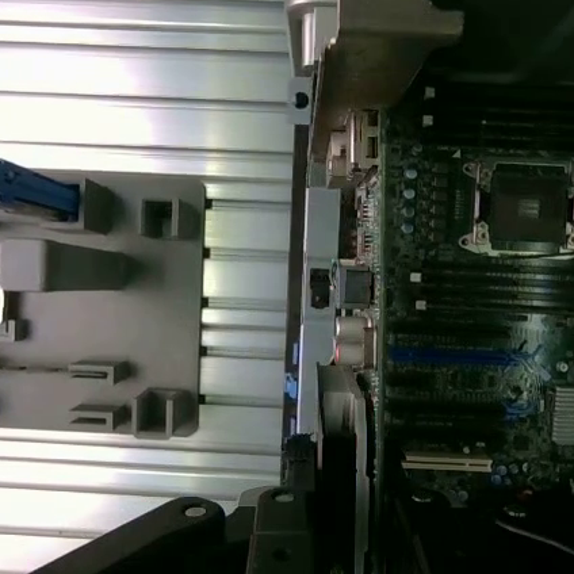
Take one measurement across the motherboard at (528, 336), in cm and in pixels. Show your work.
Actual size ≈ 30.2 cm
Opposite edges: (520, 487), (543, 92)
Size in pixels = √((543 - 520)² + (487 - 92)²) = 396 px
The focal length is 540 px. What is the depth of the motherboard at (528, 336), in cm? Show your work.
Distance from the camera = focal length · actual size / size in pixels = 540 · 30.2 / 396 = 41.2 cm
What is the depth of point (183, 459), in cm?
43.7
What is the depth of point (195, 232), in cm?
42.4
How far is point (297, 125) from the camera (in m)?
0.408
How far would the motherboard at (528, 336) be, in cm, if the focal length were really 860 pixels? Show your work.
Distance from the camera = focal length · actual size / size in pixels = 860 · 30.2 / 396 = 65.6 cm
